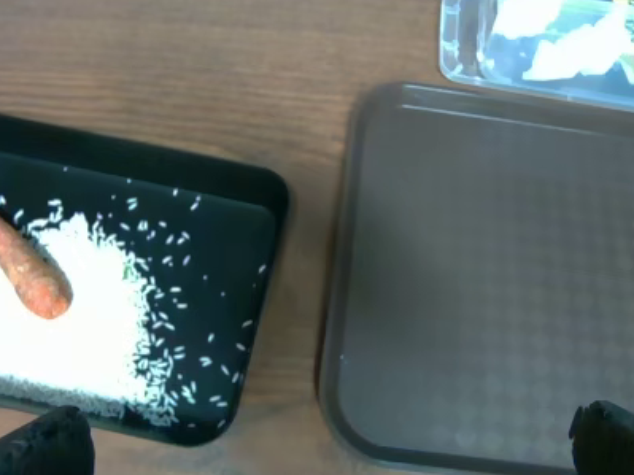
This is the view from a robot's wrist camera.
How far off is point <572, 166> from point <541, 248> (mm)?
87 millimetres.
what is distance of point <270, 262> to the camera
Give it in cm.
37.0 centimetres.
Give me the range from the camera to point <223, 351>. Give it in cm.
34.5 centimetres.
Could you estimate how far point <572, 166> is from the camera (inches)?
16.7 inches.
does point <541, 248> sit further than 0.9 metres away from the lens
Nope.
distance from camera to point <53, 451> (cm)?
8.3 centimetres.
